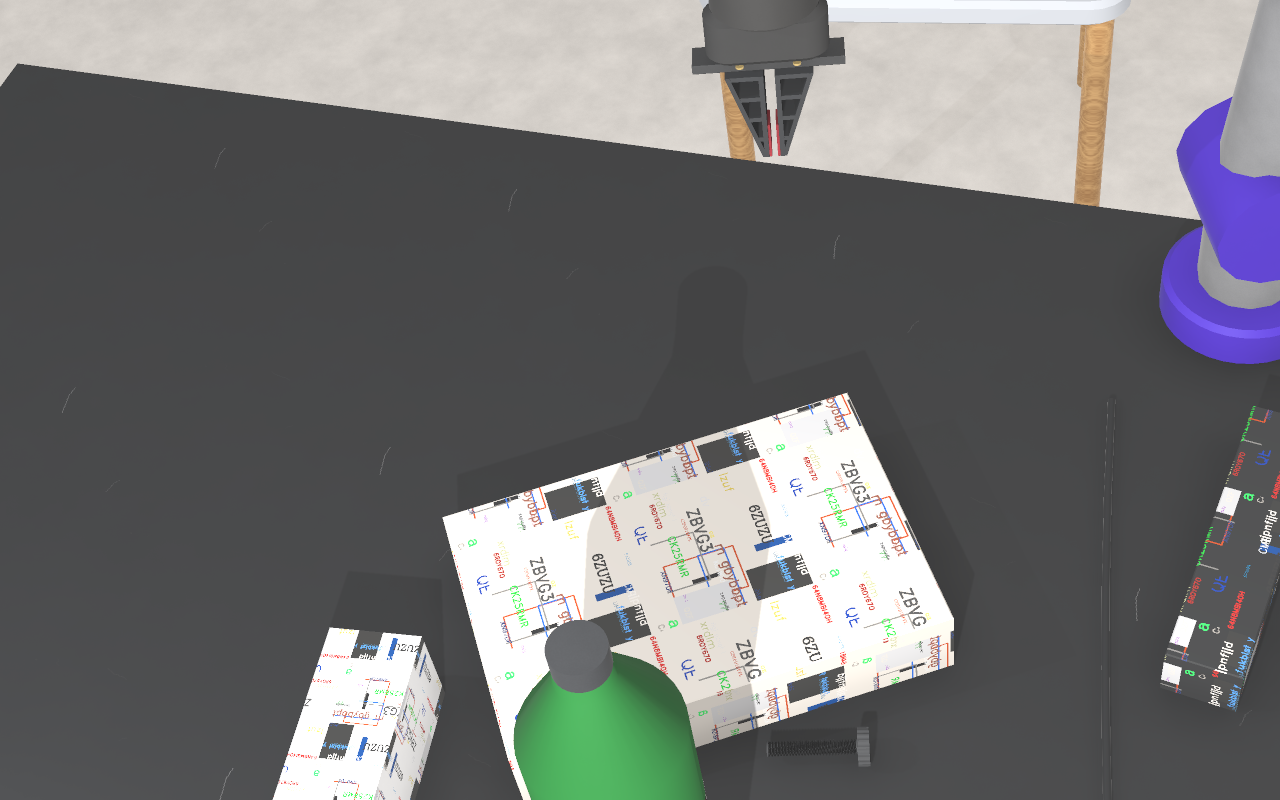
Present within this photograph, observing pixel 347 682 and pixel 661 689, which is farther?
pixel 347 682

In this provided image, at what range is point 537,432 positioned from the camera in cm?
136.6

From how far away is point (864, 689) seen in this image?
1195mm

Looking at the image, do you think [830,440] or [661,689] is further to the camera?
[830,440]

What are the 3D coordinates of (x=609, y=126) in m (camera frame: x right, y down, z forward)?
(-0.040, -0.363, 2.529)

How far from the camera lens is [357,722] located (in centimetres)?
115.0

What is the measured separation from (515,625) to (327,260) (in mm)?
430

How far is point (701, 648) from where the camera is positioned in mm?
1171

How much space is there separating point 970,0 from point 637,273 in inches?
24.94

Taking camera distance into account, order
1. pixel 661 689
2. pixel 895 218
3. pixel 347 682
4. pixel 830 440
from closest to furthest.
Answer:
pixel 661 689 < pixel 347 682 < pixel 830 440 < pixel 895 218

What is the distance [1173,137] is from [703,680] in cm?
146.6

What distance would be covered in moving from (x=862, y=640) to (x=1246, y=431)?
0.298 meters

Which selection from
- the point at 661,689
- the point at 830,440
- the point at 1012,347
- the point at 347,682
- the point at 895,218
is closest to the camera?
the point at 661,689

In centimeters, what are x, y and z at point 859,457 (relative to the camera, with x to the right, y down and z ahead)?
(14.4, 3.8, 124.6)

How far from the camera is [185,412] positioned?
142.2cm

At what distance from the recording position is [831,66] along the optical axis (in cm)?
254.7

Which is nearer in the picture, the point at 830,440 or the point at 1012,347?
the point at 830,440

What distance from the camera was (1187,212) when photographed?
90.60 inches

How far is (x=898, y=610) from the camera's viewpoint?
1169 millimetres

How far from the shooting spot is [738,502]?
1.236 m

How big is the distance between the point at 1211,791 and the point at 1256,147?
1.317 feet

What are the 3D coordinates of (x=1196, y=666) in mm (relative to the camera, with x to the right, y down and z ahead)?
(333, 159, 1139)

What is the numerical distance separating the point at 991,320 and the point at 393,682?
1.679 ft
